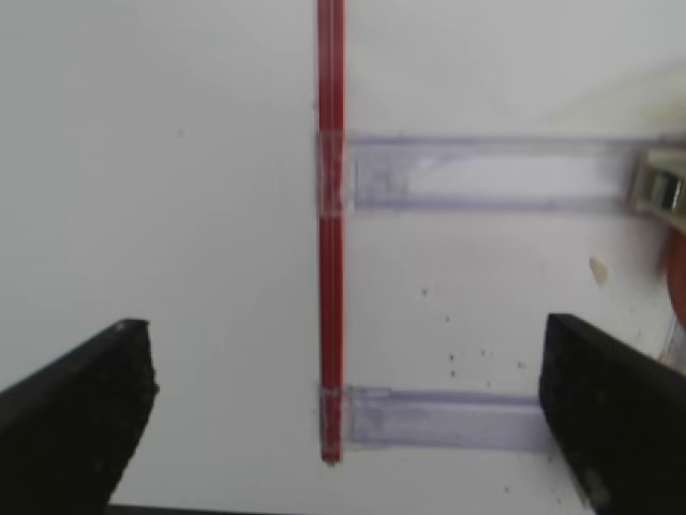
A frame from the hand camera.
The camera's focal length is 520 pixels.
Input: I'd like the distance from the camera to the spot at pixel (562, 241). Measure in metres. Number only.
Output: 0.237
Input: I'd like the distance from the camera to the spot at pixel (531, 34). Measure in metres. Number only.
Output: 0.207
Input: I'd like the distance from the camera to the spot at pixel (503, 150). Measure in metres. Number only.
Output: 0.224
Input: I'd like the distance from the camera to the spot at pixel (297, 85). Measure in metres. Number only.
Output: 0.220
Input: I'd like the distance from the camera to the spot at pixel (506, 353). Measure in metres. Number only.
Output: 0.261
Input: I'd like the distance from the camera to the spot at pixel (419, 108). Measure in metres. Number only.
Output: 0.220
